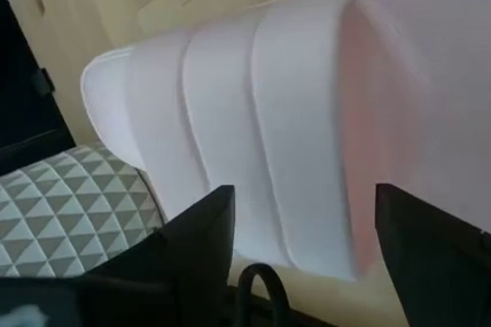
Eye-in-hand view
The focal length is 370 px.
For alignment with the ribbed pink strap @ (278, 123), how should the TCP move across and up or down in its own frame, in metres? Answer: 0.007 m left / 0.018 m up
Given the gripper's current pointing direction, how far ahead of the fingertips is the ribbed pink strap @ (278, 123), in metres? Answer: 0.016 m
